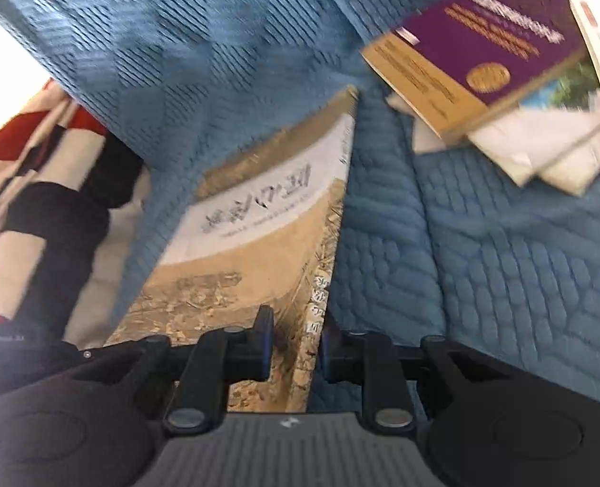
Point to a purple book. Answer "missing" if you can't see it. column 481, row 47
Can you estimate how far the spot at column 99, row 14 is from the spot at column 33, row 74? About 143.7cm, straight-line.
i need the depth for the spot at column 486, row 236 Its depth is about 16.4cm.
